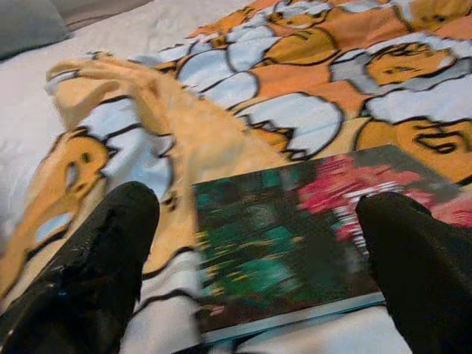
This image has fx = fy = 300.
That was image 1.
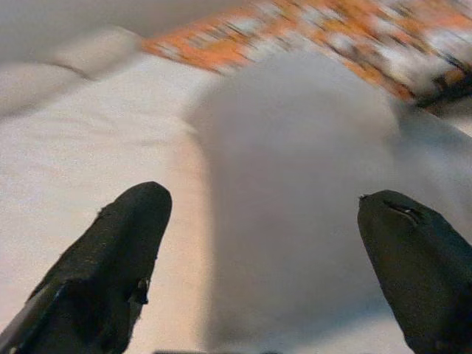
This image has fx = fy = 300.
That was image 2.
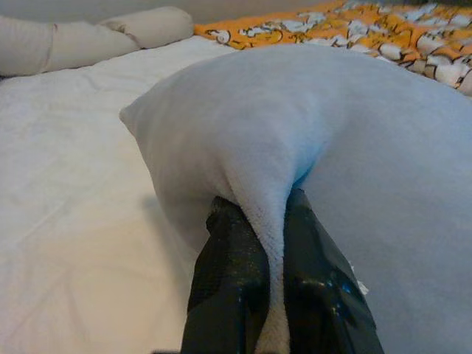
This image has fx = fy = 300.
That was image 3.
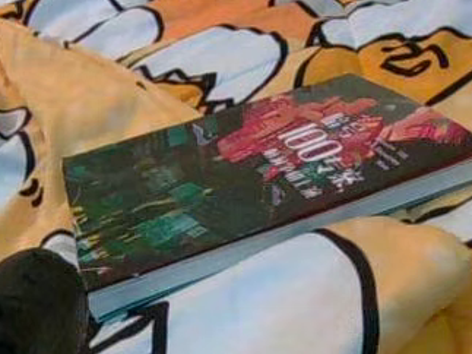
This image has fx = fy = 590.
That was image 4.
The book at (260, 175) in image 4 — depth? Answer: The distance between the lens and the book at (260, 175) in image 4 is 0.309 meters.
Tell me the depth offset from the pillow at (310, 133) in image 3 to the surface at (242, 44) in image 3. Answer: Depth-wise, the surface at (242, 44) in image 3 exceeds the pillow at (310, 133) in image 3 by 0.851 meters.
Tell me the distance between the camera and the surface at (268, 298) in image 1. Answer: The photo places the surface at (268, 298) in image 1 at a depth of 0.176 meters.
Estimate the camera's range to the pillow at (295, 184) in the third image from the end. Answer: The pillow at (295, 184) in the third image from the end sits 0.264 meters from the camera.
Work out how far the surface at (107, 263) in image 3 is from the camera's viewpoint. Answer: Seen from the camera, the surface at (107, 263) in image 3 lies at a depth of 0.345 meters.
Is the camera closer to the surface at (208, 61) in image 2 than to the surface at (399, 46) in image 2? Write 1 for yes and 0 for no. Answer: 0
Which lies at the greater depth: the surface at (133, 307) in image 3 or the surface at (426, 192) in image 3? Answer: Checking the surface at (133, 307) in image 3 against the surface at (426, 192) in image 3, the farther from the camera turns out to be the surface at (133, 307) in image 3.
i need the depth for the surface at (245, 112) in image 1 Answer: The z-distance from the camera to the surface at (245, 112) in image 1 is 0.384 meters.
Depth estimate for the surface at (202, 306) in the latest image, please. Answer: Looking through the camera, the surface at (202, 306) in the latest image is about 0.238 meters away.
